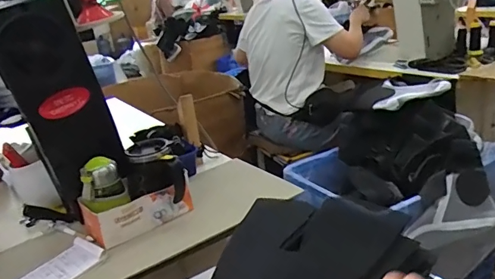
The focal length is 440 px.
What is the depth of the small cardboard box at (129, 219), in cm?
83.0
